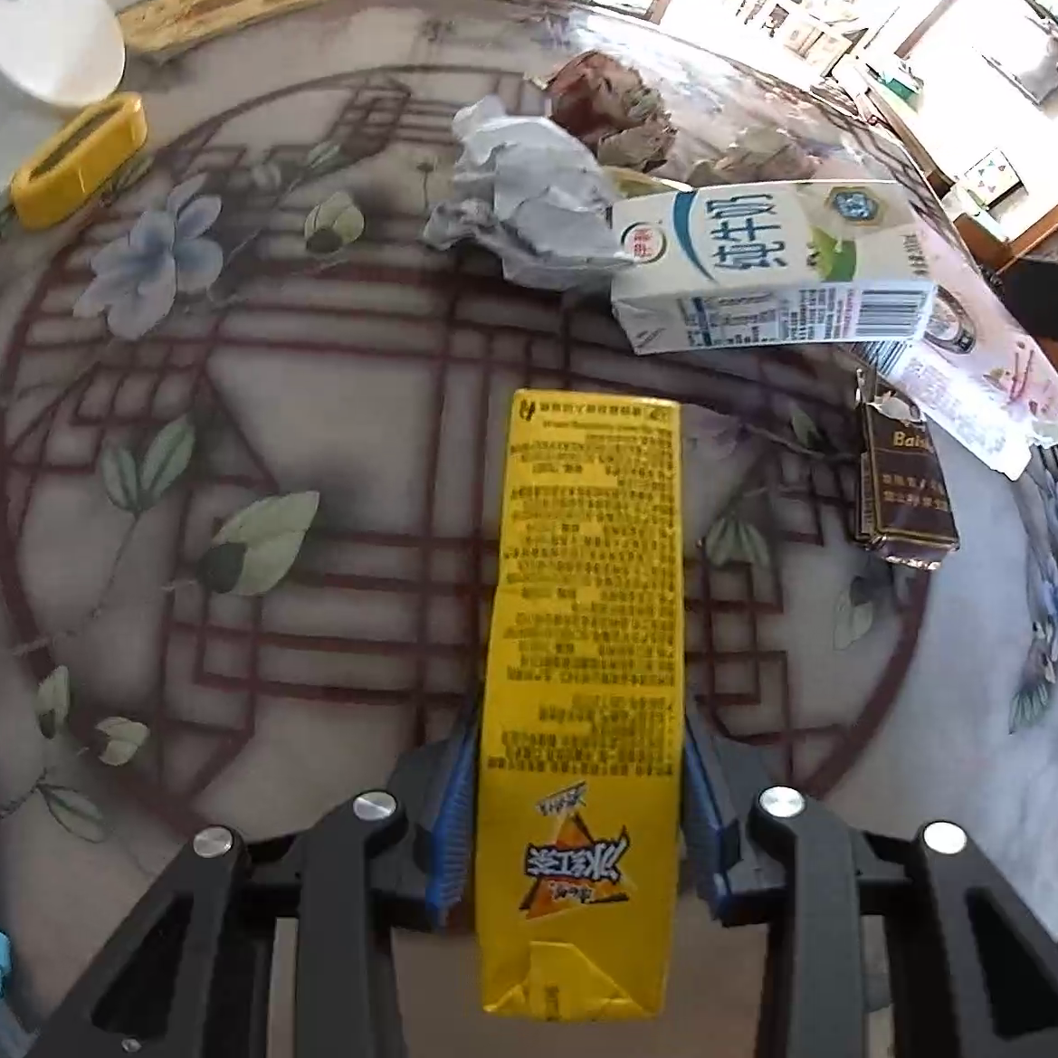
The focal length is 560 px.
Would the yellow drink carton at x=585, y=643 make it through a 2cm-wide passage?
no
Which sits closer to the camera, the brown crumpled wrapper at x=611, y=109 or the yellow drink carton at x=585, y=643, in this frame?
yellow drink carton
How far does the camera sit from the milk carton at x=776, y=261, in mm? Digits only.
152
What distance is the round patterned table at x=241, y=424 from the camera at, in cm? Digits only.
15
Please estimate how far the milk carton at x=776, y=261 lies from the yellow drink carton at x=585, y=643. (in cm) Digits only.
14
